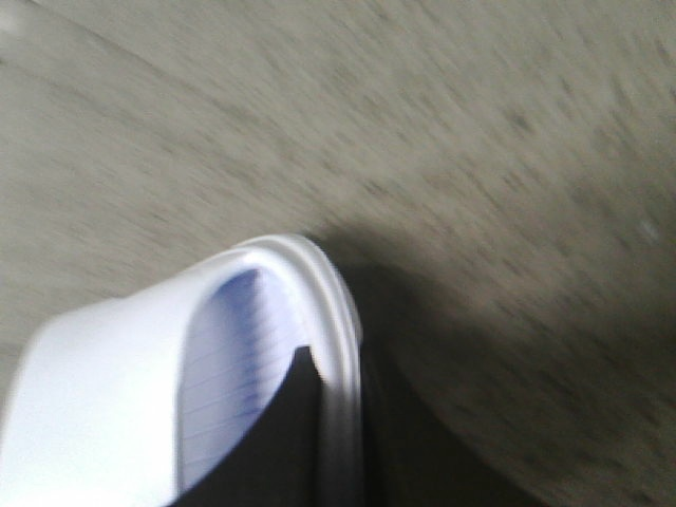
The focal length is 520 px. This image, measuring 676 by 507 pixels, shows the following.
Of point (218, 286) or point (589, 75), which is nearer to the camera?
point (589, 75)

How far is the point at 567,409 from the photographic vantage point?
0.129 m

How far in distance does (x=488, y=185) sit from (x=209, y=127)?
0.501ft

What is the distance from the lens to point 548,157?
0.145 metres

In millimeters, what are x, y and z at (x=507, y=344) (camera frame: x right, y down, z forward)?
(45, 28, 142)

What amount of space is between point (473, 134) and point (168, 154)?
0.174 m

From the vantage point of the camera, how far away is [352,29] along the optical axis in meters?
0.203

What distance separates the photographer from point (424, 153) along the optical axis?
17.1cm

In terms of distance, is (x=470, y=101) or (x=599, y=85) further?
(x=470, y=101)

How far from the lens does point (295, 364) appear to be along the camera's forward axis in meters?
0.102

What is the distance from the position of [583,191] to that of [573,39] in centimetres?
4.5

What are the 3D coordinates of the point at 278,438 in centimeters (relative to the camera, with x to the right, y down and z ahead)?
(-0.9, 2.9, 7.7)

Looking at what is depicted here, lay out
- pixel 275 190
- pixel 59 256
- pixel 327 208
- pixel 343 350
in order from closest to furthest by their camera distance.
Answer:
pixel 343 350
pixel 327 208
pixel 275 190
pixel 59 256

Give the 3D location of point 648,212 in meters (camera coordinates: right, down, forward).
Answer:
(0.074, -0.007, 0.127)

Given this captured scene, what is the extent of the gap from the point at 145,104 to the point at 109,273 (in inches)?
3.88

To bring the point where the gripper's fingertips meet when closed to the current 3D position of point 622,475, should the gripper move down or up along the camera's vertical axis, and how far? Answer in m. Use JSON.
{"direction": "down", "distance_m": 0.022}

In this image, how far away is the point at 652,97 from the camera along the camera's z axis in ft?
0.429

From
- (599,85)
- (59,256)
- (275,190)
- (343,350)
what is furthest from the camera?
(59,256)

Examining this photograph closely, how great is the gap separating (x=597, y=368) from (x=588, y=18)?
0.310 ft

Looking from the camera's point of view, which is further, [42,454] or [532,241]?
[42,454]

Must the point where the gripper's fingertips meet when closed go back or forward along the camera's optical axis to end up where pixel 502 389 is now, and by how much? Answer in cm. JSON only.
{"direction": "forward", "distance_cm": 2.3}

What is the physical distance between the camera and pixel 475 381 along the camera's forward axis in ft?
0.475

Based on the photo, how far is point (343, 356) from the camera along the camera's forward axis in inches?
4.11

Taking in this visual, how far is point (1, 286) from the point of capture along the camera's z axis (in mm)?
387

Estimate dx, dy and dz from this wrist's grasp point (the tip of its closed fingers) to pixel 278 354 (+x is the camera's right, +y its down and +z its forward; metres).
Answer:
(-0.020, 0.002, 0.041)

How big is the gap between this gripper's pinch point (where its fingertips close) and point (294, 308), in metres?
0.042

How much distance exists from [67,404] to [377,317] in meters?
0.103
